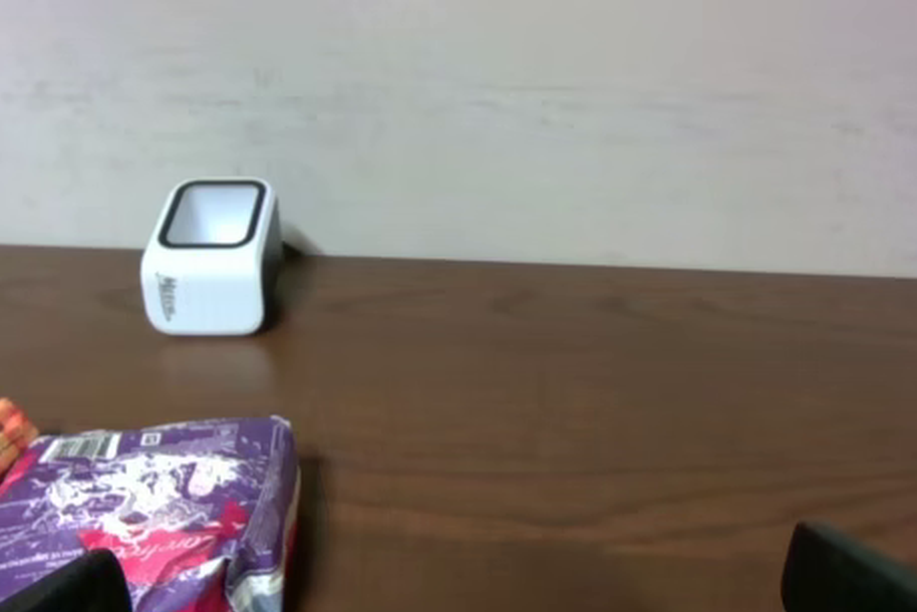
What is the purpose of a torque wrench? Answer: A torque wrench is used to tighten fasteners to a specified torque.
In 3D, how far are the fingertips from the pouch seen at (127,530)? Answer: 18.2 centimeters.
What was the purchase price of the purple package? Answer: The price of the purple package cannot be determined from the photo.
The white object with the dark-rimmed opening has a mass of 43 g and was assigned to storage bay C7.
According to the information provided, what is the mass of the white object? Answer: The mass of the white object is 43 g.
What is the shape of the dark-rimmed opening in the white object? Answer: A square with rounded corners.
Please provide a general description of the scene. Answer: A brown surface with a wood grain stands against a pale, lightly marked background. A white object with a dark-rimmed opening is near the back, and a purple and pink package lies at the lower left beside a partly visible orange item. Dark gripper tips appear at the lower corners, and much of the surface is empty.
